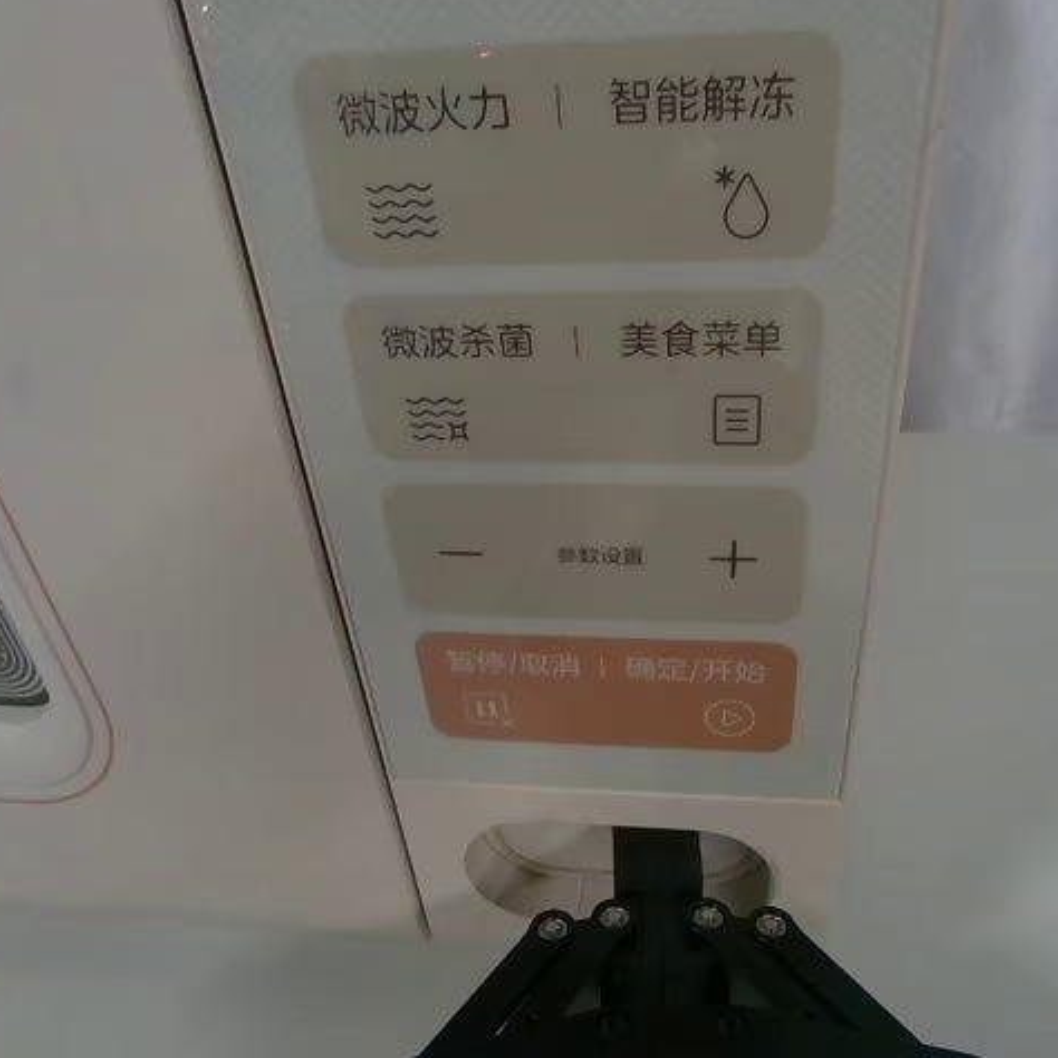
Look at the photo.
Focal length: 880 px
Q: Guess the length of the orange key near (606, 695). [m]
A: My estimate is 0.059 metres.
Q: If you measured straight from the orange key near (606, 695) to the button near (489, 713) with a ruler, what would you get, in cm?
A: Roughly 2.0 centimetres in a straight line.
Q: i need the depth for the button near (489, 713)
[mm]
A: About 143 millimetres from the camera.
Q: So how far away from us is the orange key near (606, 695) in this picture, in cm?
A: Approximately 13.8 centimetres.
